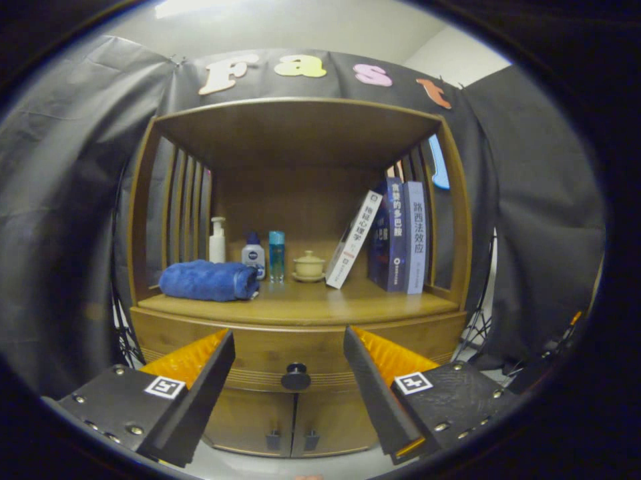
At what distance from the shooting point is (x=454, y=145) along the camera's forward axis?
12.30 inches

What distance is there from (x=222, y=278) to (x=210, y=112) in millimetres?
338

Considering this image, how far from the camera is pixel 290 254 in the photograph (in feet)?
2.06

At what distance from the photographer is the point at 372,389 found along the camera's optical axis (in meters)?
0.08

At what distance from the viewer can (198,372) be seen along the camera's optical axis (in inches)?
2.91

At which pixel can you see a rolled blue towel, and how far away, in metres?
(208, 280), 0.315 metres

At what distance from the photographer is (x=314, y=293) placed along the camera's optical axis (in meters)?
0.43

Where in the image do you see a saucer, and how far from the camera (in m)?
(309,279), 0.518 m

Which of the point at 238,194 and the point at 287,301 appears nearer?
the point at 287,301

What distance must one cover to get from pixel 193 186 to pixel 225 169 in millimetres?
142

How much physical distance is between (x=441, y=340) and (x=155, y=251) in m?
0.82

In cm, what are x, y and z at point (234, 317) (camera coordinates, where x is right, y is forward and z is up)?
(-11.5, 26.3, -12.2)

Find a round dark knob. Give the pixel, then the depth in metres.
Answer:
[296,377], 0.227 metres

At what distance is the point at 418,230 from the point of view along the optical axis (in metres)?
0.41

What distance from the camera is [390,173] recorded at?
25.08 inches

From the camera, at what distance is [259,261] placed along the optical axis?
543 millimetres

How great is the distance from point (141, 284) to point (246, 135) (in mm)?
392

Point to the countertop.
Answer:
(318, 303)

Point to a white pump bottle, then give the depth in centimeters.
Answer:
(218, 241), 51.9 centimeters

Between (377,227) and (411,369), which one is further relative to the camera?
(377,227)

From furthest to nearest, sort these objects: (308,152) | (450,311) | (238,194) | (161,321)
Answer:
(238,194), (308,152), (450,311), (161,321)

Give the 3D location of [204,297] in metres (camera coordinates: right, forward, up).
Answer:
(-0.188, 0.311, -0.108)
